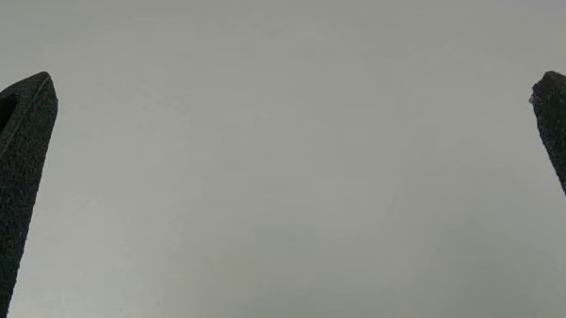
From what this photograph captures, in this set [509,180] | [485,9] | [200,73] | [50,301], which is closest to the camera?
[50,301]

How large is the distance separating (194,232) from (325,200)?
6.0 centimetres

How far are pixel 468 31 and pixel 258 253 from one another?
0.209 metres

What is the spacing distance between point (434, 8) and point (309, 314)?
23.7cm

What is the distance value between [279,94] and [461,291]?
0.456 feet

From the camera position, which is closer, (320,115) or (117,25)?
(320,115)

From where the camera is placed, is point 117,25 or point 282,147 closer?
point 282,147

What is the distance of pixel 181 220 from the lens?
266mm

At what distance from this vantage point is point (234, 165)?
0.291m

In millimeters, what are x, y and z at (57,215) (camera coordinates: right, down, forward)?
(-100, 25, 266)

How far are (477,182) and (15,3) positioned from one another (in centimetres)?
31.1

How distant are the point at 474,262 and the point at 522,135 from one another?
86 mm

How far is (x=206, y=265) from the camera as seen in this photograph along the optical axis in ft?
0.824

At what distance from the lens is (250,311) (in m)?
0.238

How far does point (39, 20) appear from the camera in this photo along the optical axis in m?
0.377

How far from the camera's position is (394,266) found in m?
0.253

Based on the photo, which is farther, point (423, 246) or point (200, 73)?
point (200, 73)

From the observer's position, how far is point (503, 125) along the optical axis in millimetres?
315

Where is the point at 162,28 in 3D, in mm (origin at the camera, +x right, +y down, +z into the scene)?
(-76, -82, 372)

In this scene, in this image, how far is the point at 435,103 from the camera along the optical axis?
0.326 metres

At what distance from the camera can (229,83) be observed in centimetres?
33.4

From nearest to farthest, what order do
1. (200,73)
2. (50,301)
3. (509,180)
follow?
(50,301) < (509,180) < (200,73)

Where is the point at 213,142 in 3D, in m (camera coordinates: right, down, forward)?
(-0.035, -0.009, 0.301)
